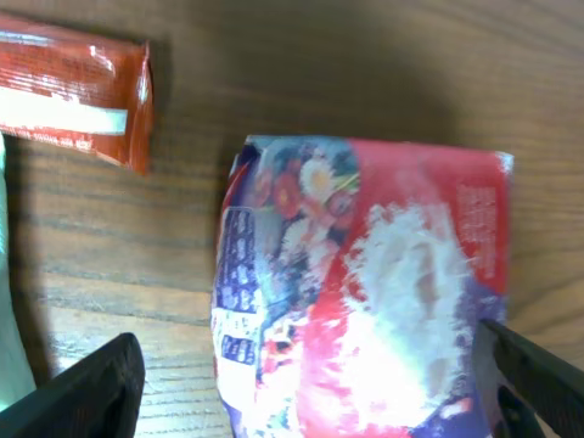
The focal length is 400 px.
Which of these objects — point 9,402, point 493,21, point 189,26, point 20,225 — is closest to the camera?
point 9,402

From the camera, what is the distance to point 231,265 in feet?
0.444

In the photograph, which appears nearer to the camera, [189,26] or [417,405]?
[417,405]

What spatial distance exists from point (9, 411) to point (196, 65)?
152mm

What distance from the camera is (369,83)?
20.8cm

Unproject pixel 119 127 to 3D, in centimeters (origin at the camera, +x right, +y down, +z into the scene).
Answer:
(-6.6, -3.5, 15.3)

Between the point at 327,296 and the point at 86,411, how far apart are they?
0.263ft

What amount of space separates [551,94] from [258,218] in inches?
9.08

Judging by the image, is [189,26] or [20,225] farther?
[189,26]

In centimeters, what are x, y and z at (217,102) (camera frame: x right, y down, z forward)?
(-3.4, -5.3, 18.2)

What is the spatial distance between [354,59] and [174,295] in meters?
0.148

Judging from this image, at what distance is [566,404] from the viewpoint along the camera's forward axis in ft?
0.206

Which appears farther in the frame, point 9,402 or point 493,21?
point 493,21

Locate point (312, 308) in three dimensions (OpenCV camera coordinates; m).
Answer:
(0.007, 0.030, 0.134)

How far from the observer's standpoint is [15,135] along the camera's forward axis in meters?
0.155

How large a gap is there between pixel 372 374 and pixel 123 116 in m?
0.134

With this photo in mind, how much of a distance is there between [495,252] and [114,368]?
0.141m

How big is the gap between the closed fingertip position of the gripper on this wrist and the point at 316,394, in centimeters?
5.0

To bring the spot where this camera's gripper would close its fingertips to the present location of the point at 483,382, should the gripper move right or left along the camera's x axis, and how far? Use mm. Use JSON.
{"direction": "right", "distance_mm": 44}

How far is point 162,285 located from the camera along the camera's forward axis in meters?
0.175

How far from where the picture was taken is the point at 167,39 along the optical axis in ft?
0.568

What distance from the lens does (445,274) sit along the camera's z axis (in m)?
0.149

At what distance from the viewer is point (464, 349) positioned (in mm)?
151

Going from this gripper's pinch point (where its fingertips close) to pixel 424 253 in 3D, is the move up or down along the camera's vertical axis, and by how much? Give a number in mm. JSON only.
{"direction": "up", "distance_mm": 21}

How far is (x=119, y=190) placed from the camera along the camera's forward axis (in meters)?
0.168

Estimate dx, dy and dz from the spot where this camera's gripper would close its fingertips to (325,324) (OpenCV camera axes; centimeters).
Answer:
(1.1, 0.2, 4.0)

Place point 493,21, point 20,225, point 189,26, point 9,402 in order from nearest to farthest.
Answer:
point 9,402 → point 20,225 → point 189,26 → point 493,21
